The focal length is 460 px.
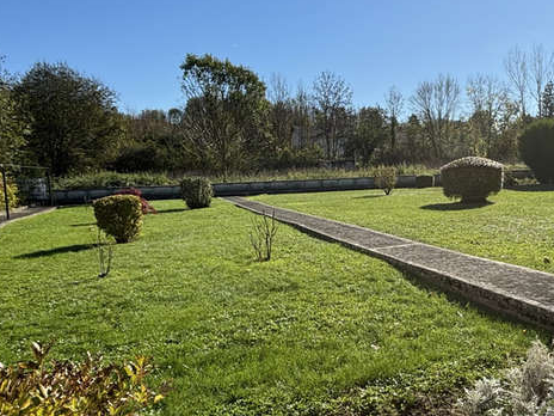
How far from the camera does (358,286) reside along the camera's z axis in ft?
16.8

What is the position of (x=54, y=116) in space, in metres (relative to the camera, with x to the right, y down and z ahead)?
(-10.31, -4.67, 27.89)

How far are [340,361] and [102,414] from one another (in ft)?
5.53

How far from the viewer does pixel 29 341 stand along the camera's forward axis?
14.9 ft

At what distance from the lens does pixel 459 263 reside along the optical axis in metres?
5.38

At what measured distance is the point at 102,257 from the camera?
7721mm

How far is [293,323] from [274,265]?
7.75ft

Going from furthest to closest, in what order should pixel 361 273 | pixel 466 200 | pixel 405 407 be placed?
pixel 466 200 > pixel 361 273 > pixel 405 407

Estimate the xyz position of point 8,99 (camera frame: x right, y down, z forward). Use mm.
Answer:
(-10129, -4474, 23177)

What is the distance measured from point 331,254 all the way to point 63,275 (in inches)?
135

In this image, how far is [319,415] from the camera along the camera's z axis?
2.65 meters

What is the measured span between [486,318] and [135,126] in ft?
121

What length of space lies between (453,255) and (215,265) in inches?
131

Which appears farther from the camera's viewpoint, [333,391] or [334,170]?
[334,170]

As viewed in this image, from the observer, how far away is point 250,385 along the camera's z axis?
3.14 m

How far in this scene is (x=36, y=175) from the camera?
23143 millimetres

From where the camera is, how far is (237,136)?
28.9 meters

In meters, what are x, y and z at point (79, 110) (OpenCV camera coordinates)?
(-9.27, -5.06, 28.01)

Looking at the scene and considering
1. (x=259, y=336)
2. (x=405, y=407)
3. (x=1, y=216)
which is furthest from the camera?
(x=1, y=216)

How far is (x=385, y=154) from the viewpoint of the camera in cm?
3158

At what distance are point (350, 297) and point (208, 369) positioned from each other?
1.79 metres

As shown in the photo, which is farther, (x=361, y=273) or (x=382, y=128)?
(x=382, y=128)

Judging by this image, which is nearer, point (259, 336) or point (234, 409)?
point (234, 409)
